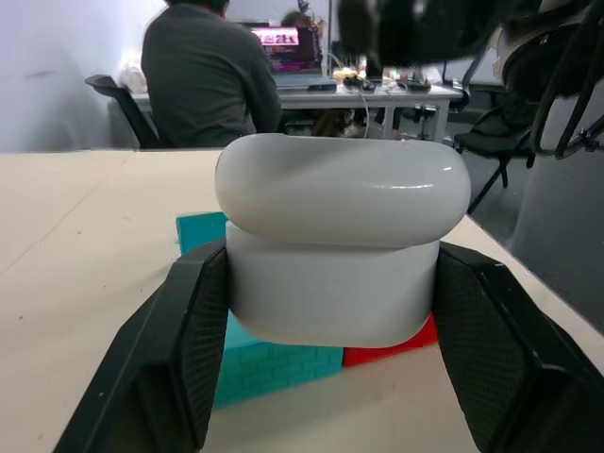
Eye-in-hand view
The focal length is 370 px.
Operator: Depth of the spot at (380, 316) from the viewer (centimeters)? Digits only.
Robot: 8.5
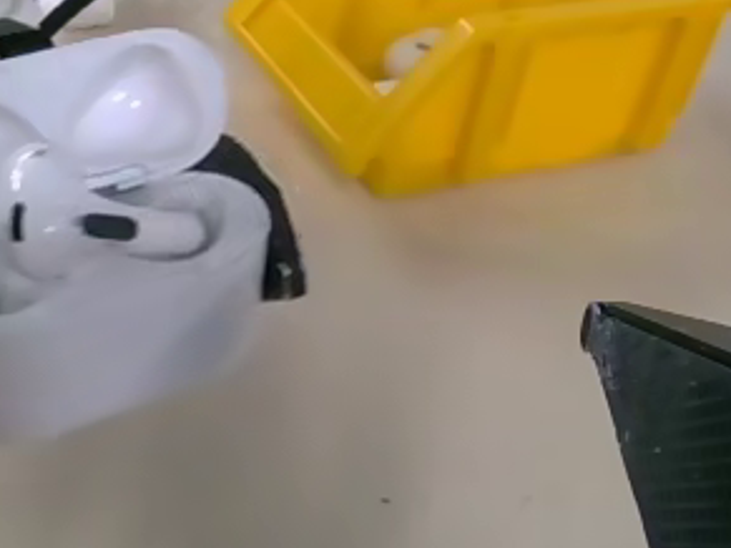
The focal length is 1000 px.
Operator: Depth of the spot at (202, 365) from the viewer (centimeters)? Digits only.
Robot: 14.7
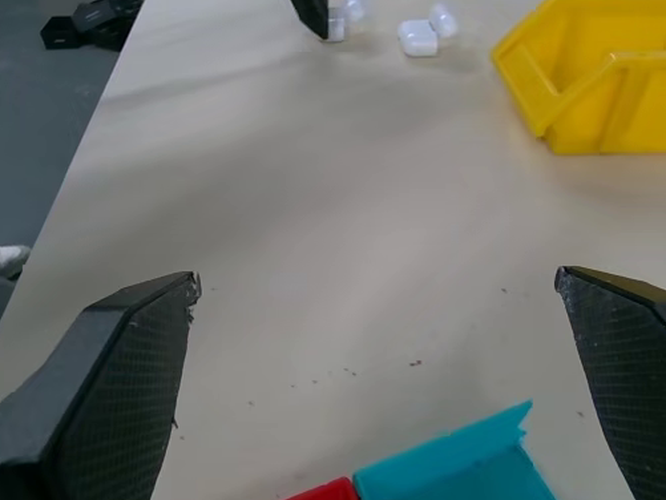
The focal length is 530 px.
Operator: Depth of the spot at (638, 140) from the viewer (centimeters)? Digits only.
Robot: 34.6
